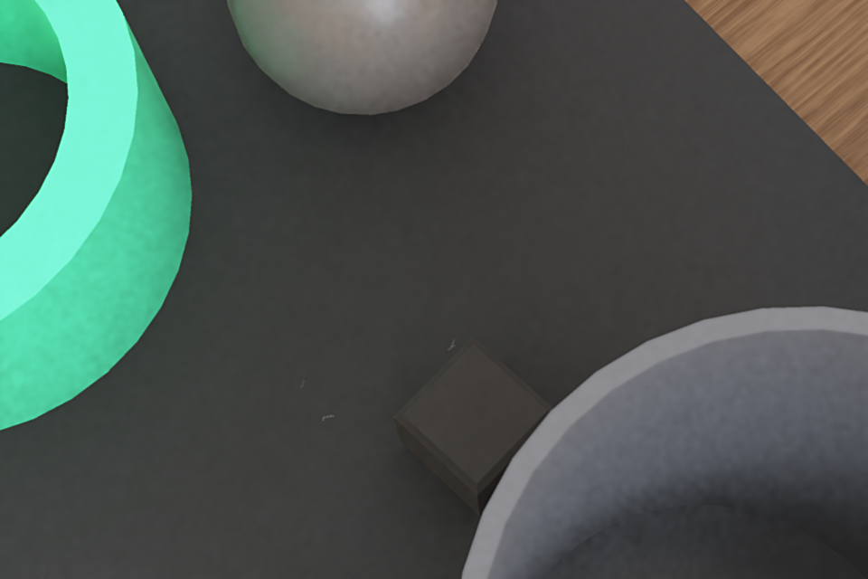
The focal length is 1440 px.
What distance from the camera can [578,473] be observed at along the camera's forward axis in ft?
0.69

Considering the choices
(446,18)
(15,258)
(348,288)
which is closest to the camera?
(15,258)

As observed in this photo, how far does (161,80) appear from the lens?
326 millimetres

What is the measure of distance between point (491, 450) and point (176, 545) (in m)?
0.07

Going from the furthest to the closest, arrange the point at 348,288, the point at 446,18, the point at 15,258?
the point at 348,288 > the point at 446,18 > the point at 15,258

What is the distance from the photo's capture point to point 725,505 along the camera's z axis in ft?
0.92

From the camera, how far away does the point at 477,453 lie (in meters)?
0.27

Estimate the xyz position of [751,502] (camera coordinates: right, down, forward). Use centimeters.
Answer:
(6.1, 4.1, 27.5)

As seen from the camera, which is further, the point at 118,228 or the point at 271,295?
the point at 271,295

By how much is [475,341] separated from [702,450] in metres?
0.06

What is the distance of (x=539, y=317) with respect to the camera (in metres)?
0.30

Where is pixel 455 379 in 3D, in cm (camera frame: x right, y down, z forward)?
(0.4, 1.7, 27.5)

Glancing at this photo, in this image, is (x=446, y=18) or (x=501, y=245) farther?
(x=501, y=245)

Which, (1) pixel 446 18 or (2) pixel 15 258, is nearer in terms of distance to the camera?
(2) pixel 15 258

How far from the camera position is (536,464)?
0.578ft

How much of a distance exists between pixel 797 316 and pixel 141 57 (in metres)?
0.16

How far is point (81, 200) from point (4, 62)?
0.08m

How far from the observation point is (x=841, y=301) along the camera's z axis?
0.982 feet

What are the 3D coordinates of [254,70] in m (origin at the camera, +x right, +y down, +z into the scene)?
(-0.041, -0.050, 0.326)

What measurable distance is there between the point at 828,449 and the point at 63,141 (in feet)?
0.48

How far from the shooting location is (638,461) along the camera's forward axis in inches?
9.22

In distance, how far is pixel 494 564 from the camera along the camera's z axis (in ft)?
0.58

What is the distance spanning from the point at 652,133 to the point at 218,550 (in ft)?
0.42
